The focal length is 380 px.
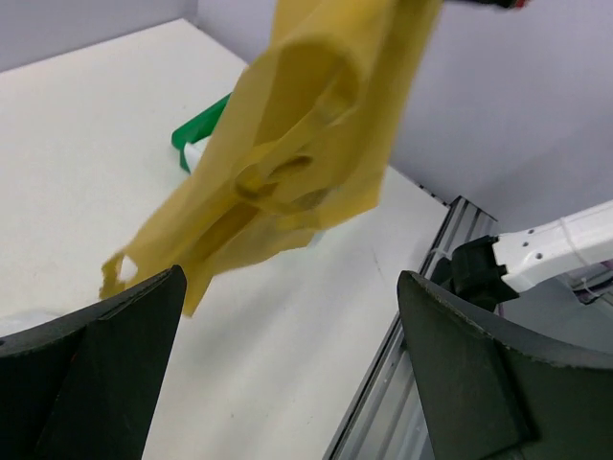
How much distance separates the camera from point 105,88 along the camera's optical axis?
2.022 ft

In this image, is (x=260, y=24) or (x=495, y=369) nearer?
(x=495, y=369)

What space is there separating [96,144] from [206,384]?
0.384m

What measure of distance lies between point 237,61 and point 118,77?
24.5cm

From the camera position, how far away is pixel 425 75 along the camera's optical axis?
0.675 m

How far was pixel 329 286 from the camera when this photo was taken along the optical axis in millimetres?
551

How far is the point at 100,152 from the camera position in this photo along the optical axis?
544mm

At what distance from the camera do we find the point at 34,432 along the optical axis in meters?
0.069

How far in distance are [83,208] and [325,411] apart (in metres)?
0.402

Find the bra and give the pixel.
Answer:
(297, 164)

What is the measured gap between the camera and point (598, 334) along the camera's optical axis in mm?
682

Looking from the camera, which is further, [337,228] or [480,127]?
[480,127]

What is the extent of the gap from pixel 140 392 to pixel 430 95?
0.712 m

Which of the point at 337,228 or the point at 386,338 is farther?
the point at 337,228

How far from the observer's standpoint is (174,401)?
40.2 centimetres

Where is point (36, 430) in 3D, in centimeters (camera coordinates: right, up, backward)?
(-5.1, -3.7, -7.0)

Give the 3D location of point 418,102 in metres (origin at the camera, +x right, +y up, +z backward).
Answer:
(0.215, 0.248, -0.710)

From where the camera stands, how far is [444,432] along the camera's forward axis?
10.1 centimetres
